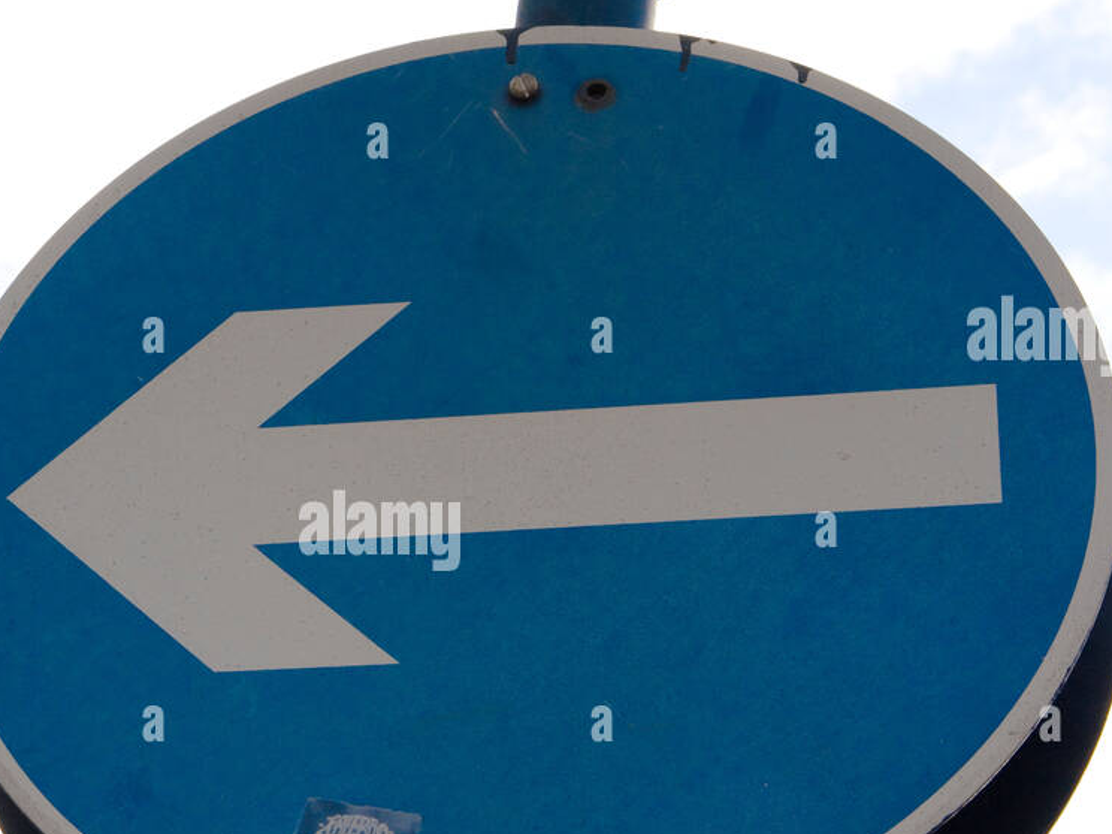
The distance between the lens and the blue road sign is 1.66 metres.
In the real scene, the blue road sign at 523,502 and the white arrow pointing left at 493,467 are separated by 0.03 metres, point to point.
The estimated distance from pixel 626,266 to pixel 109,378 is 0.29 metres.
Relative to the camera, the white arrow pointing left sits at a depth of 1.68 metres.
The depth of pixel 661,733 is 1.58 metres.
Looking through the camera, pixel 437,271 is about 1.76 metres away.
